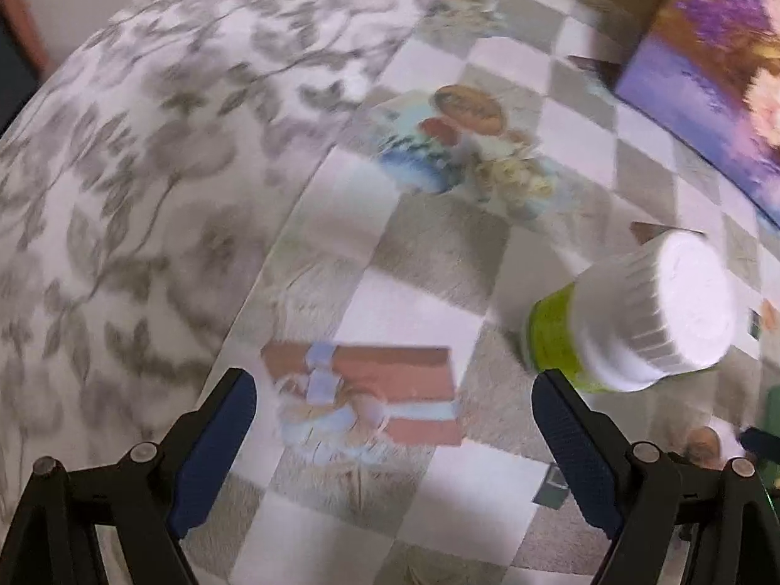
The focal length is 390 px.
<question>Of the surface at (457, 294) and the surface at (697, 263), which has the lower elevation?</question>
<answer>The surface at (457, 294)</answer>
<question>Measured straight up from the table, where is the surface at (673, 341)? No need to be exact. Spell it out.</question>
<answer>One hundred one millimetres</answer>
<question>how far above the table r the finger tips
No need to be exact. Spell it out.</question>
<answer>Fifty-five millimetres</answer>
